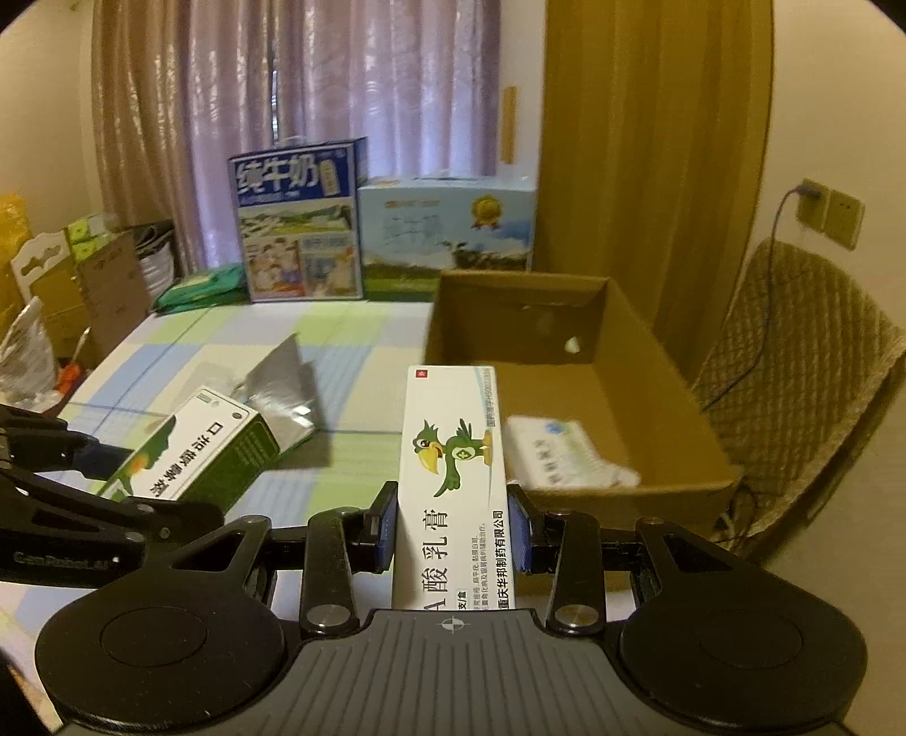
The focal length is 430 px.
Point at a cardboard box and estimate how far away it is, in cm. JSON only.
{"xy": [451, 563], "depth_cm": 11.8}
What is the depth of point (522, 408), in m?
0.50
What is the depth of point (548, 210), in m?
0.74
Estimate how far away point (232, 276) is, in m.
0.71
